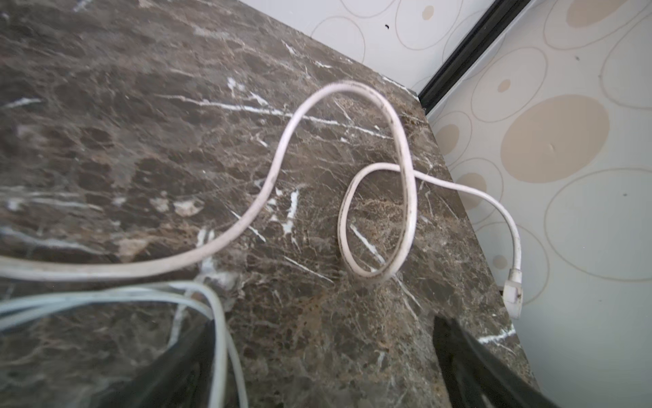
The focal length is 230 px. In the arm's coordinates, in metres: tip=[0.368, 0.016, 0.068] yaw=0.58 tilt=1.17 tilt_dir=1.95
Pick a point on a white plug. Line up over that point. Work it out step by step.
White plug: at (512, 291)
Spot straight below the gripper: (288, 349)
Gap right in the image ≈ 0.241 m
Gap up in the image ≈ 0.065 m
Image right, in the arm's axes = (cos(yaw), sin(yaw)) = (cos(0.58), sin(0.58)) = (0.836, 0.548)
Image up, in the arm's axes = (-sin(yaw), cos(yaw)) = (-0.548, 0.836)
Move = gap right × image right + gap up × image up = 0.241 × (0.836, 0.548) + 0.065 × (-0.548, 0.836) = (0.166, 0.186) m
Target = tip + move = (0.368, 0.016) + (0.166, 0.186) = (0.534, 0.202) m
Length of the move = √(0.166² + 0.186²) = 0.249 m
Lined up before the move (within 0.02 m)? 0.249 ≥ 0.02, so no
